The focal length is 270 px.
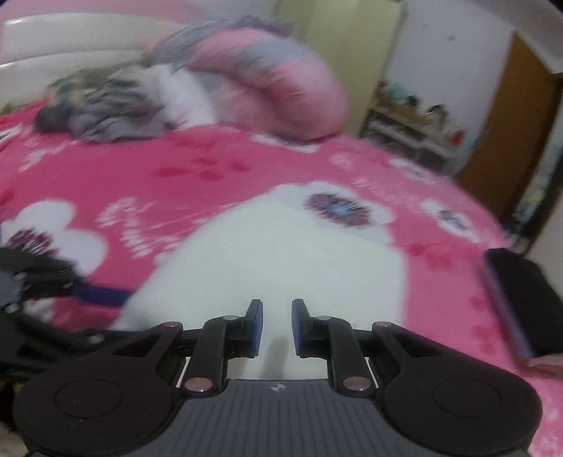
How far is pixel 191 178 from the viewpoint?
47.7 centimetres

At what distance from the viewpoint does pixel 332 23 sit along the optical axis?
69.33 inches

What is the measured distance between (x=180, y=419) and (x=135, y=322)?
0.166 metres

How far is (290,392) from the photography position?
0.053m

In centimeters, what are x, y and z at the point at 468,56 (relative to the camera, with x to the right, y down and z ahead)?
(173.5, -162.4, 167.0)

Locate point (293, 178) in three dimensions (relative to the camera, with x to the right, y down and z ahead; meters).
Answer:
(0.028, -0.111, 0.602)

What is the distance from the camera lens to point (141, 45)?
100.3 centimetres

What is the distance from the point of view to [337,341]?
7.7cm

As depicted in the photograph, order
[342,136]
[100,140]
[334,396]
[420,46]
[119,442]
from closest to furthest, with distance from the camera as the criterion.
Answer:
[119,442], [334,396], [100,140], [342,136], [420,46]

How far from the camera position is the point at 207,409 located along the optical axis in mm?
46

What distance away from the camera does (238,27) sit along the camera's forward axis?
876 millimetres

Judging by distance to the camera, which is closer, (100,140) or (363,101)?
(100,140)

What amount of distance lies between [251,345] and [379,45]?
7.916 feet

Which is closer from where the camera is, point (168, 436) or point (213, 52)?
point (168, 436)

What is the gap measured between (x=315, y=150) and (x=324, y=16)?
180.5 cm

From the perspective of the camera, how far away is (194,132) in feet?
2.324

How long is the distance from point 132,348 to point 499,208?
290.2cm
